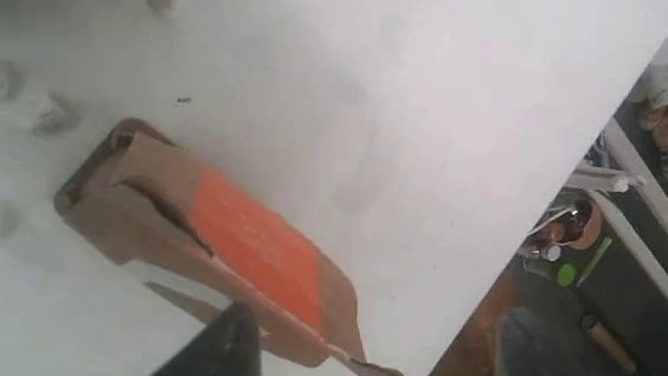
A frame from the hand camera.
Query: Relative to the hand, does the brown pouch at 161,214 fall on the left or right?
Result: left
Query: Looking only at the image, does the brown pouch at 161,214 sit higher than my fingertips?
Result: yes
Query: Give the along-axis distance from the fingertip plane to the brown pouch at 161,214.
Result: 0.069 m
